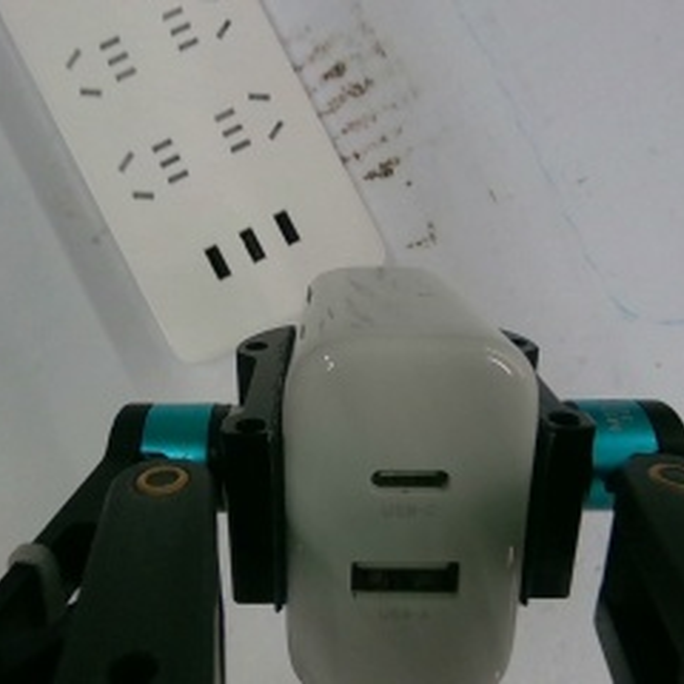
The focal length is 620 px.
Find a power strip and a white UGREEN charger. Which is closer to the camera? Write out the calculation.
Power strip: at (189, 123), depth ≈ 22.3 cm
White UGREEN charger: at (411, 403), depth ≈ 7.2 cm
Depths: 7.2 < 22.3
Answer: white UGREEN charger
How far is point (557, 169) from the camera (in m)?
0.259
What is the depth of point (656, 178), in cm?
26.1
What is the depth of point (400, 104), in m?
0.256
